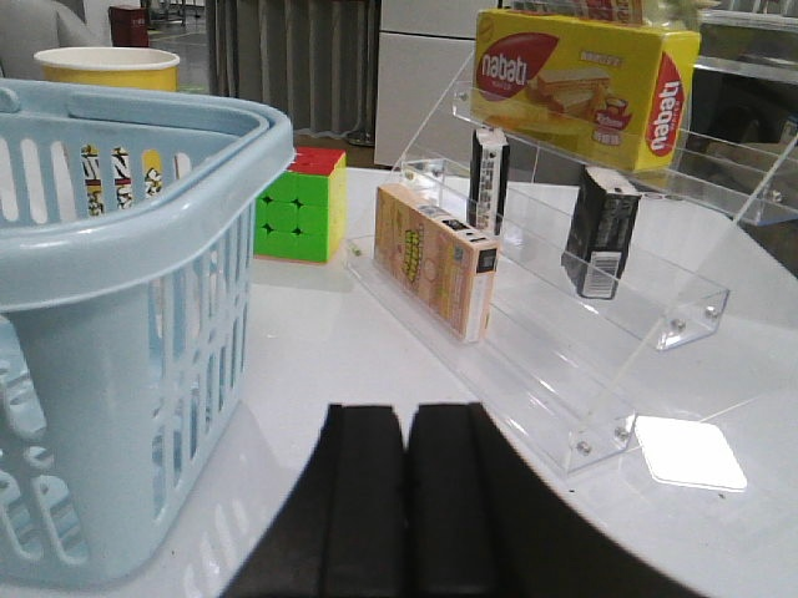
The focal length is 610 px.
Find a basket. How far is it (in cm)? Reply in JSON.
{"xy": [122, 304], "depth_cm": 20.7}
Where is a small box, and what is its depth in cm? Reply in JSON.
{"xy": [439, 258], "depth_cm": 48.8}
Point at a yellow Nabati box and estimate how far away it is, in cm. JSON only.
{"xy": [594, 87], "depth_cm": 43.7}
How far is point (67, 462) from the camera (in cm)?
23.6
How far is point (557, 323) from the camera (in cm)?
53.2
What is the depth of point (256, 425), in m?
0.391
